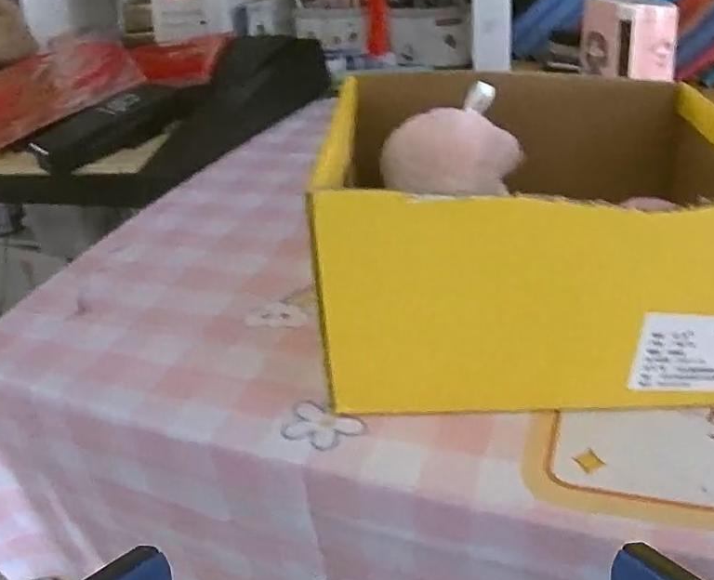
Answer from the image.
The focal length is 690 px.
Where along the depth axis is the tablecloth located at (168,338), counting from the camera (cm)?
It's about 40.8 centimetres away.

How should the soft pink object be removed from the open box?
Grasp it gently and lift upwards.

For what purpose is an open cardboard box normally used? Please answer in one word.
Storage

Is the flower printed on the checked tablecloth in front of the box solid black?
No, its petals are white.

